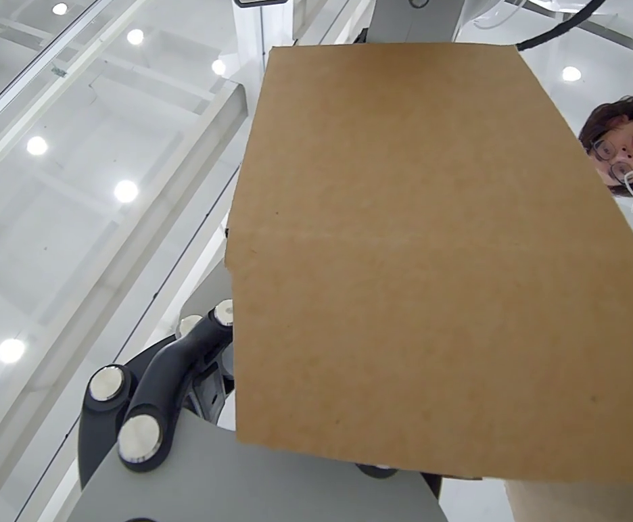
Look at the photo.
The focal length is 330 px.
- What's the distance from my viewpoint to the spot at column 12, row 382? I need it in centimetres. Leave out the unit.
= 285.4
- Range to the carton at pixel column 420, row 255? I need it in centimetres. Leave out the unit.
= 6.2
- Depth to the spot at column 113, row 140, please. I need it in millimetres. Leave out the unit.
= 3359
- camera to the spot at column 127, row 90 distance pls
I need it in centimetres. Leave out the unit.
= 343.2
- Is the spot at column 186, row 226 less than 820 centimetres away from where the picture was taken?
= Yes.
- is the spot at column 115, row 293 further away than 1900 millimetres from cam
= Yes.
